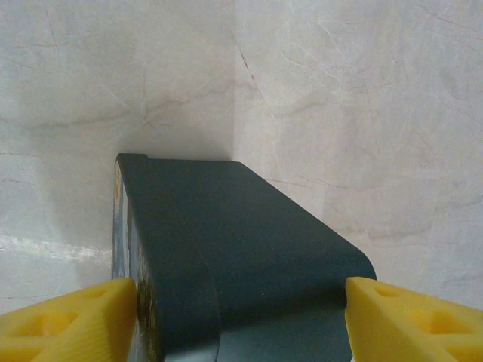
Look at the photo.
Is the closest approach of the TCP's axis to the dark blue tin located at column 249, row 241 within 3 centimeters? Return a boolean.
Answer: True
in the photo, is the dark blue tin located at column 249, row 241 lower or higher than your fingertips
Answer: Higher
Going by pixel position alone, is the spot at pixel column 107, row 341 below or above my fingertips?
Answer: Below
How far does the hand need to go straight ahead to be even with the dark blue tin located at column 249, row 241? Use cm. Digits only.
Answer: 1.4
